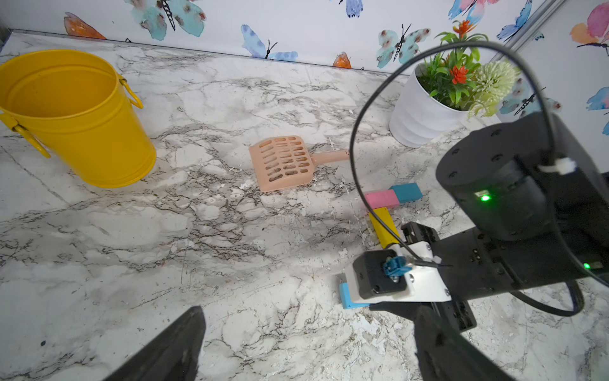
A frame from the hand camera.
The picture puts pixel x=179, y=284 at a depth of 10.1 in.
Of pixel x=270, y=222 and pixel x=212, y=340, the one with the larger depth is pixel x=270, y=222.
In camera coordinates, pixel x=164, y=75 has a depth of 15.7 in.
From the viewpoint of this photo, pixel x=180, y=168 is 12.7 in away.
